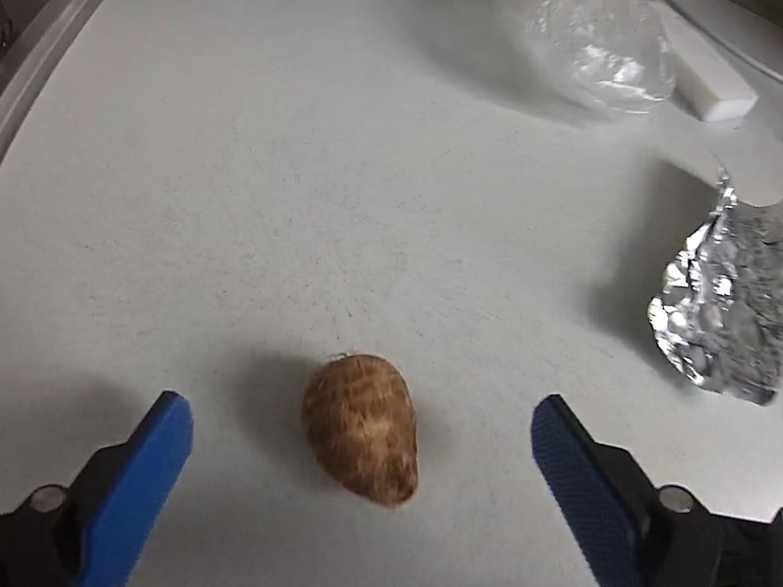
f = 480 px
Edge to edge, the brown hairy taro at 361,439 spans 2.7 cm.
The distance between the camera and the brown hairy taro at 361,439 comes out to 10.7 cm.
